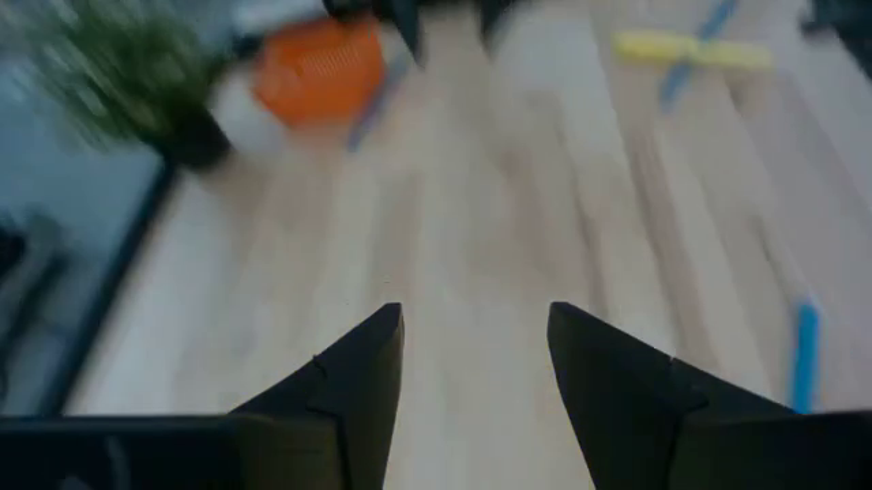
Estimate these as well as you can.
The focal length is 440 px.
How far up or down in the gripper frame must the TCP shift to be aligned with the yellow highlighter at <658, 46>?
up by 96 mm
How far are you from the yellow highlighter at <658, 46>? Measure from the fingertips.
approx 439 mm
